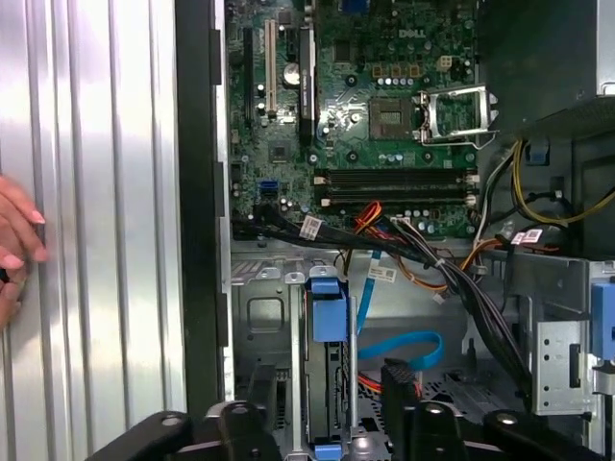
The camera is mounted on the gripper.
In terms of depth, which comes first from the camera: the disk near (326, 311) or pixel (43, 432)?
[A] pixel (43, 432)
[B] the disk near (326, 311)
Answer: B
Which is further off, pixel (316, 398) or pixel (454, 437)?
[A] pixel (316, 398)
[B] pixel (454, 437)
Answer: A
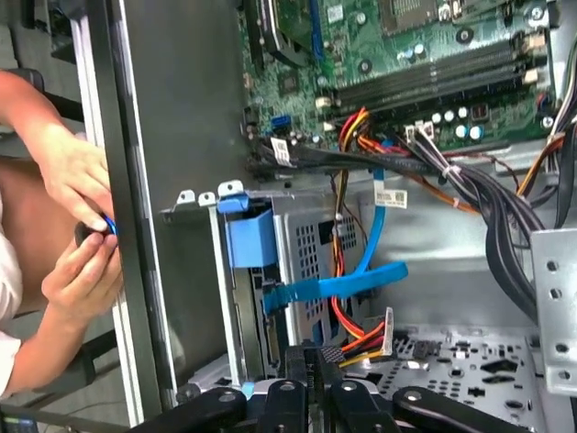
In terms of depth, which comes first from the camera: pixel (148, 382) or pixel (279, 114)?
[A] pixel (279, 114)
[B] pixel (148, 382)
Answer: B
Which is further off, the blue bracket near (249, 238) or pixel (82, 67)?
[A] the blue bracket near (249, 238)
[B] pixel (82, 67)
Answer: B
